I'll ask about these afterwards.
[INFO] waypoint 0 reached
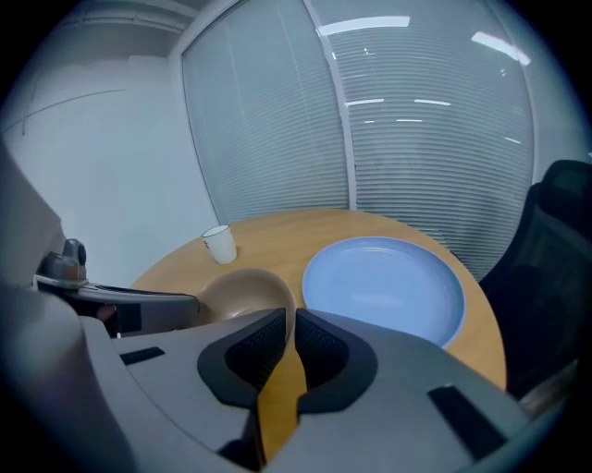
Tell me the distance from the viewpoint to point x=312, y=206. About 29.0 in.
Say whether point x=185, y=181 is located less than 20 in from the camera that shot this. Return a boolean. false
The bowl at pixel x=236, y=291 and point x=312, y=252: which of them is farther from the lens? My answer is point x=312, y=252.
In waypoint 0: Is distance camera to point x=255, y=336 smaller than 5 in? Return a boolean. true
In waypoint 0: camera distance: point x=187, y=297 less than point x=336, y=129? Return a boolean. true
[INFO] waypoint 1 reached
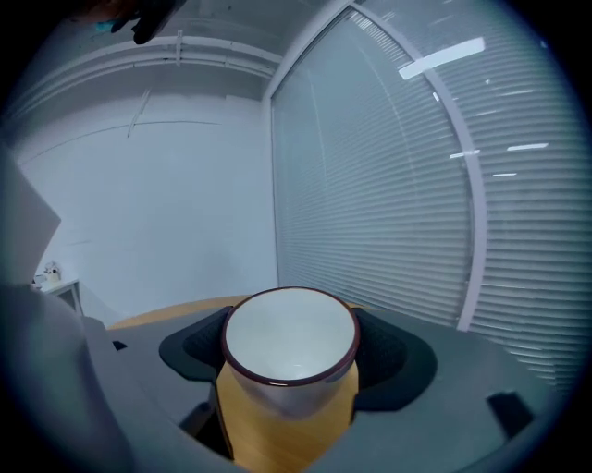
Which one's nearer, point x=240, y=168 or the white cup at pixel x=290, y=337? The white cup at pixel x=290, y=337 sits closer.
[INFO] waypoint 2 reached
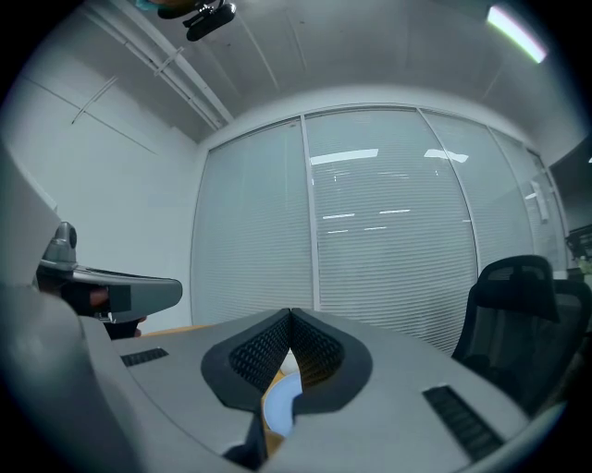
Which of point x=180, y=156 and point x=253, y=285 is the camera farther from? Point x=180, y=156 lies farther out.
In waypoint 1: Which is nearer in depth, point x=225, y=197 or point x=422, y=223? Point x=422, y=223, it seems.
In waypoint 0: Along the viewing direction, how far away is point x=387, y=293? It's 7.4 in away.
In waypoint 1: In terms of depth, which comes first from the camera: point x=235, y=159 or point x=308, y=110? Pretty sure it's point x=308, y=110.
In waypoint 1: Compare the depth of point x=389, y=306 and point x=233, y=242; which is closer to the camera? I'd say point x=389, y=306.
